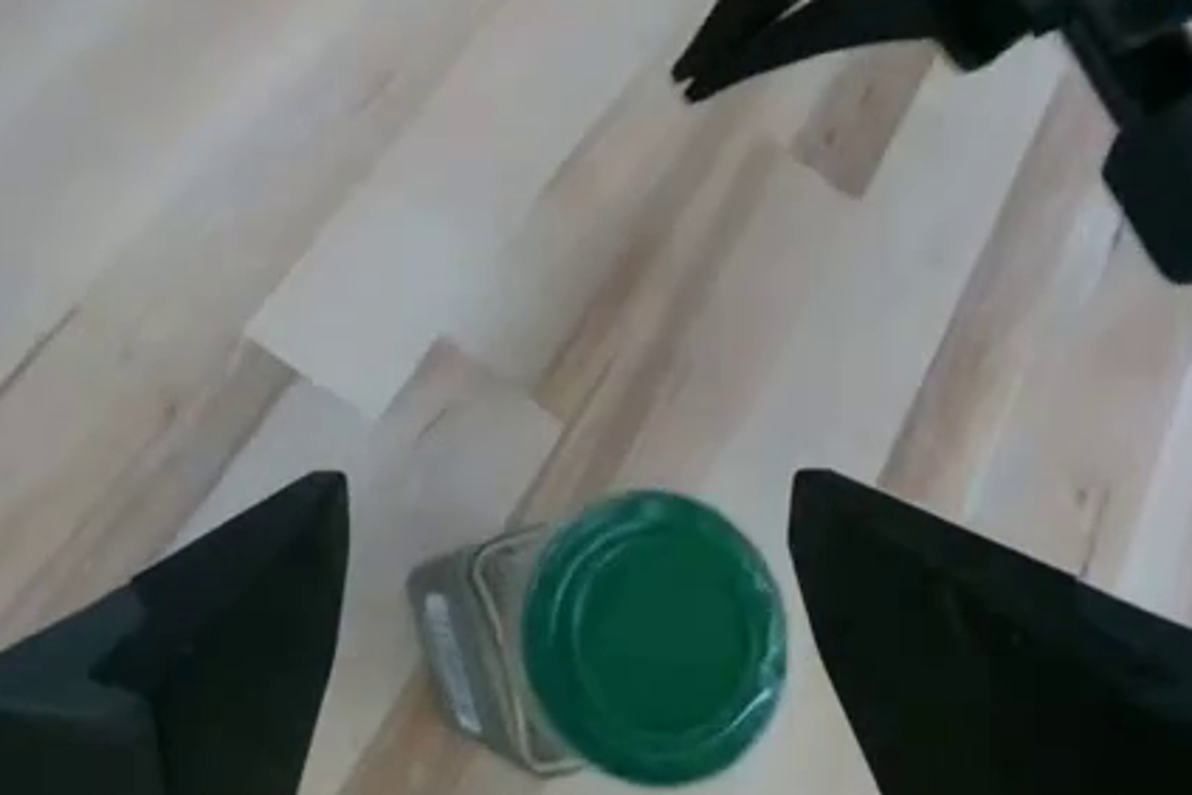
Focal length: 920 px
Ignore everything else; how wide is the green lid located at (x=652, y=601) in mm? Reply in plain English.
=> I'd say 42 mm.
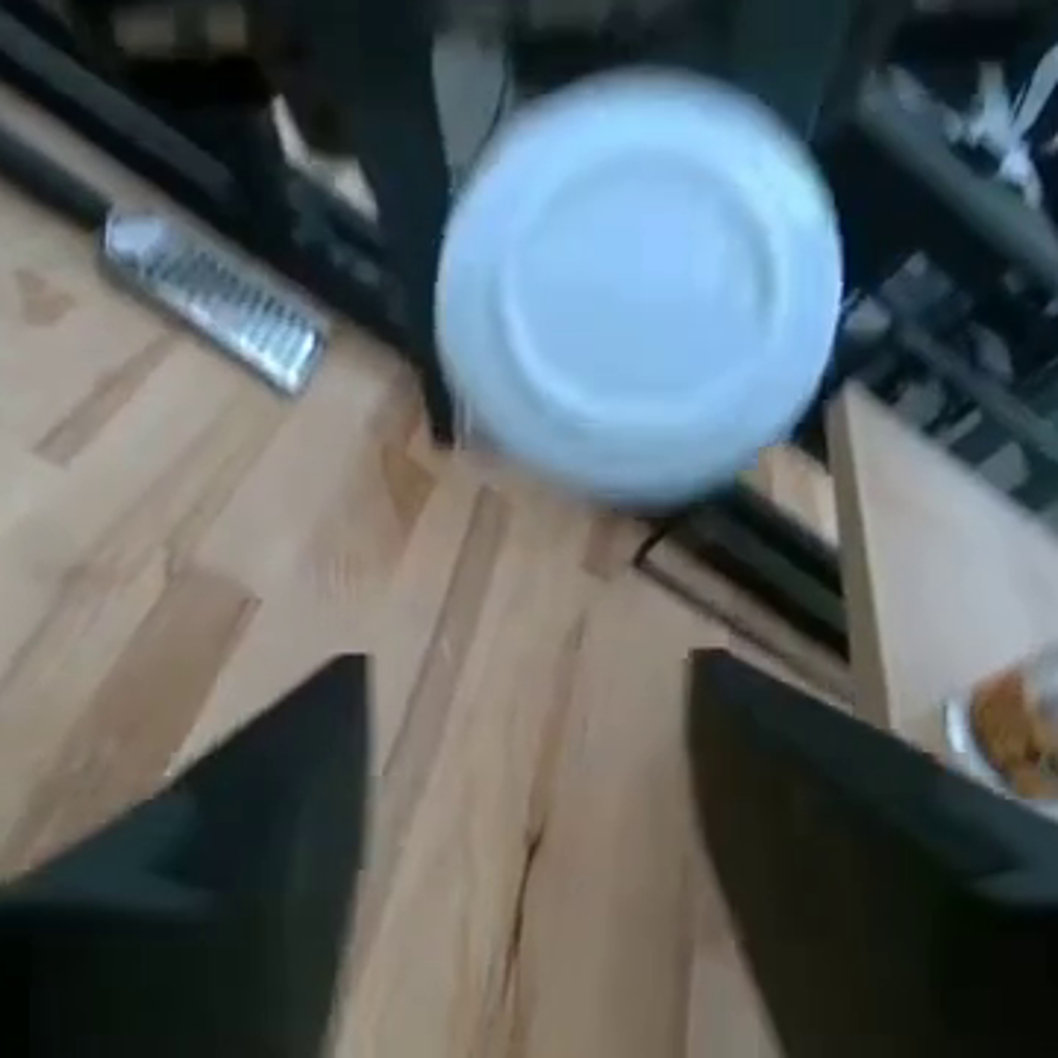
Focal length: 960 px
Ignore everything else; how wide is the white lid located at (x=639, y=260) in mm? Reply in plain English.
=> I'd say 45 mm.
